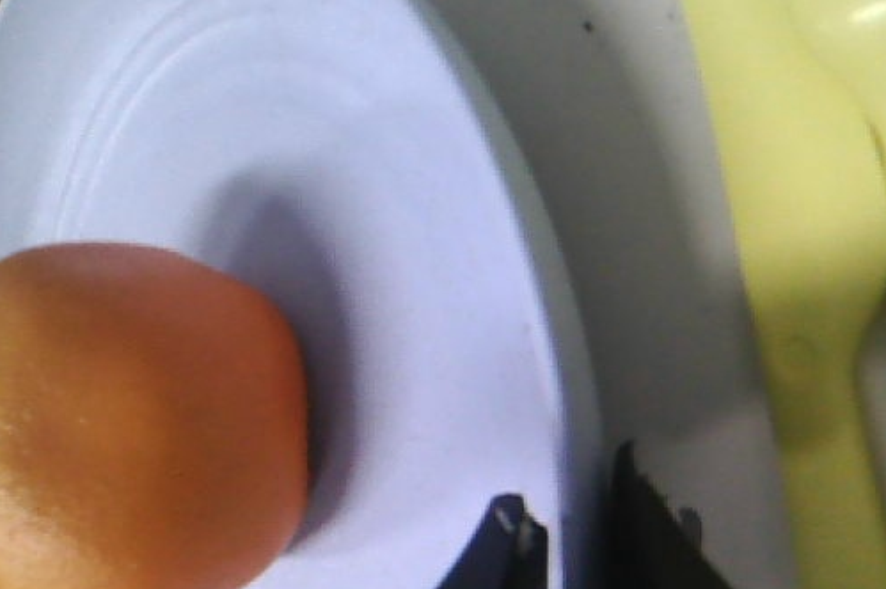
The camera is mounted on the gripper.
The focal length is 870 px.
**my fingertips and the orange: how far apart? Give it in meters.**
0.068

